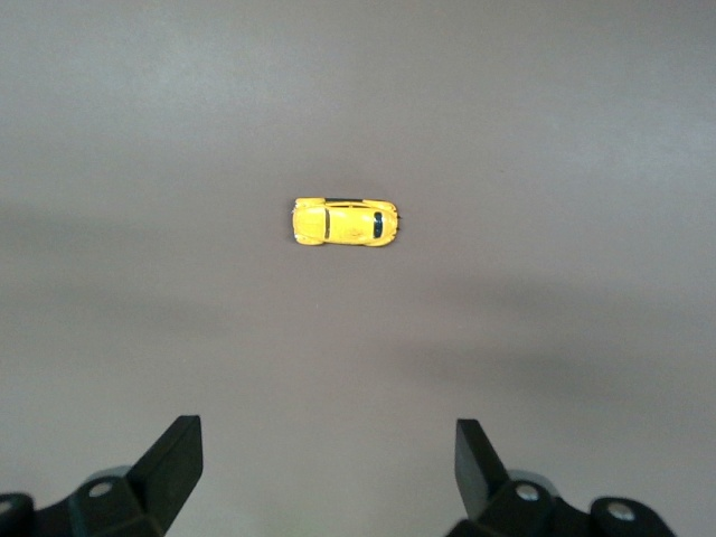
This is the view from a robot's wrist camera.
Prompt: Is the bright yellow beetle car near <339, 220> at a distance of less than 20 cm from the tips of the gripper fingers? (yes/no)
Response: No.

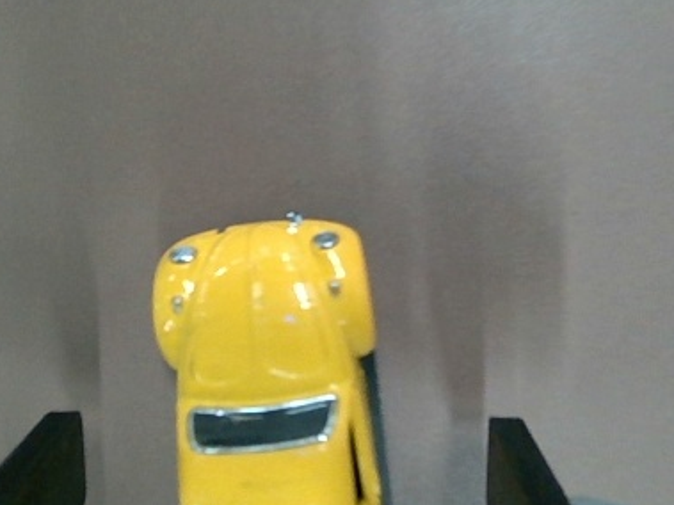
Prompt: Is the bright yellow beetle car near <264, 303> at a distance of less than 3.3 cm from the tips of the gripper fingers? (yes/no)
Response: No.

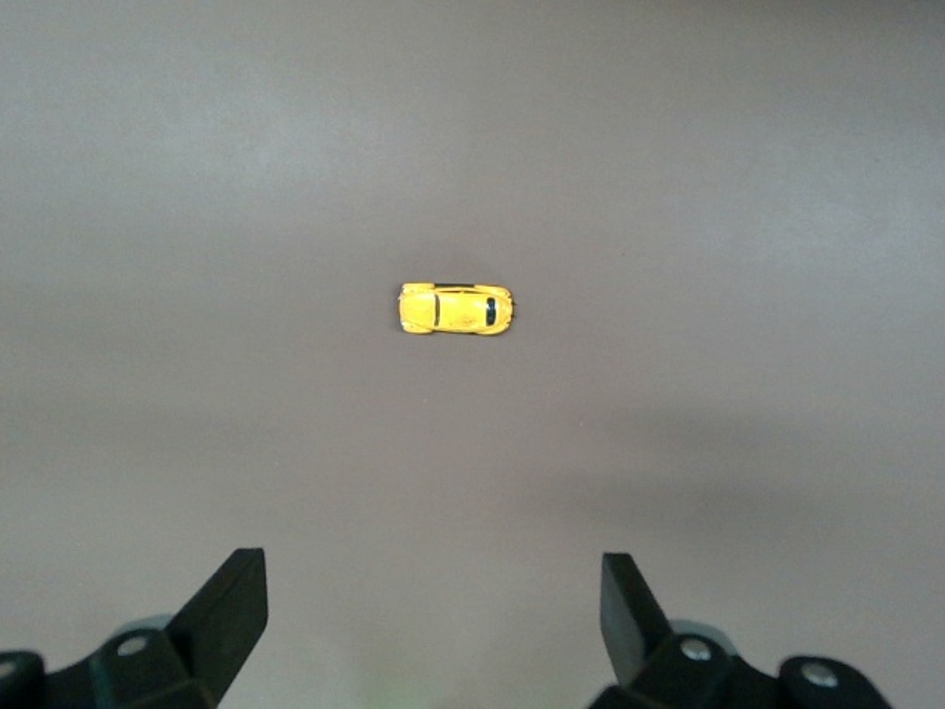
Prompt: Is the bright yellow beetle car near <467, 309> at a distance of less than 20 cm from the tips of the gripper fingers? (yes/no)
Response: No.

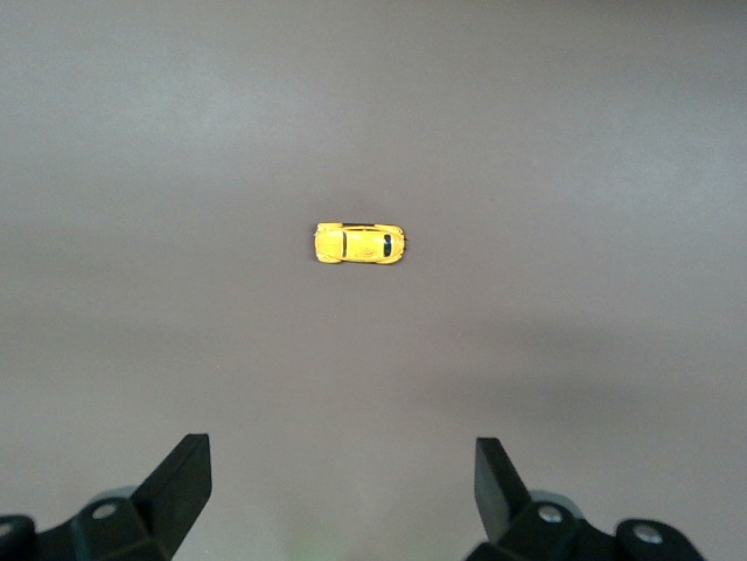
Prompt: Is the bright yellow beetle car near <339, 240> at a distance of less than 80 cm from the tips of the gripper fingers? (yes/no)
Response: Yes.

